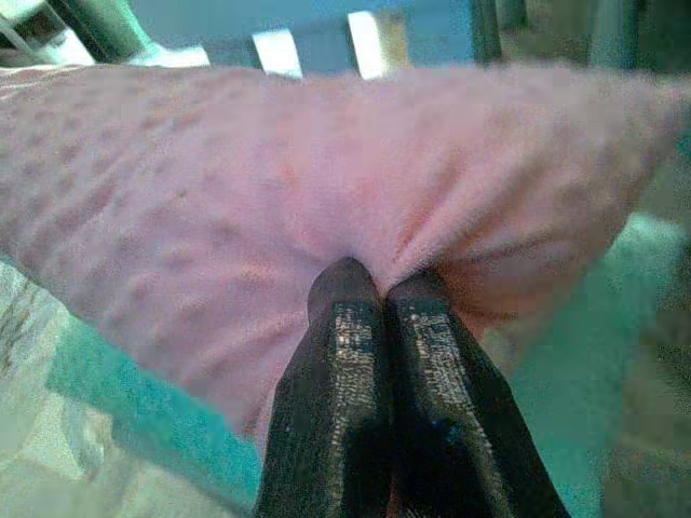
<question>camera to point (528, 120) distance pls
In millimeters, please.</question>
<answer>121 mm</answer>
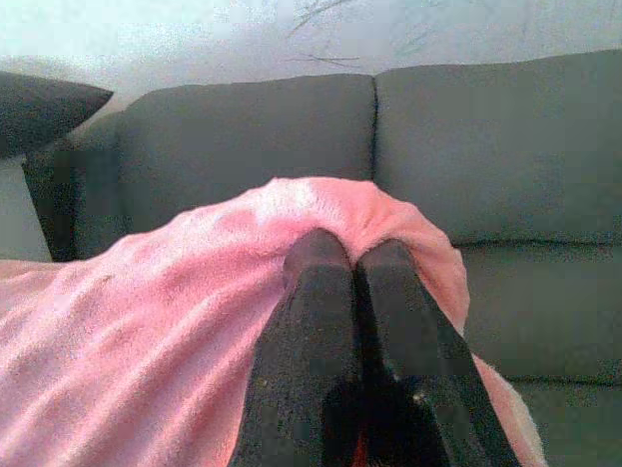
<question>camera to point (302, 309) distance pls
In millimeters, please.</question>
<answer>66 mm</answer>
